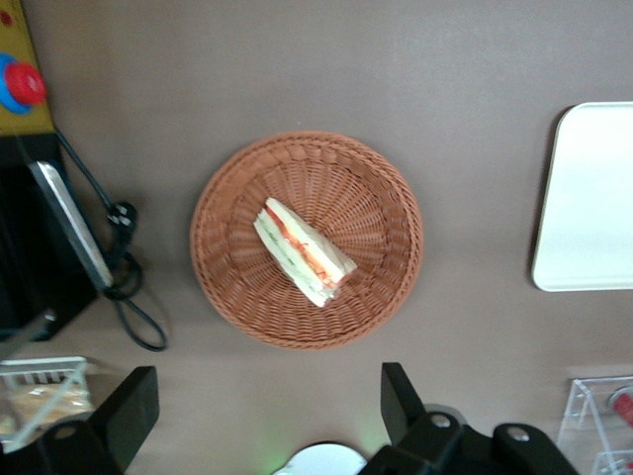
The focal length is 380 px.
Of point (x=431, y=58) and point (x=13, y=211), point (x=13, y=211) is higher.
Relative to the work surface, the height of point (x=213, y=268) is 38 millimeters.
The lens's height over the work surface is 513 millimeters.
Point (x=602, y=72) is 0 millimeters above the work surface.
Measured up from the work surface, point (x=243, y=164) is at 42 millimeters.
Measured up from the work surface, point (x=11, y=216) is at 126 millimeters.
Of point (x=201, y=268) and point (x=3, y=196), point (x=201, y=268) is lower.
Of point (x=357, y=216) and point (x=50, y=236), point (x=50, y=236) is higher.
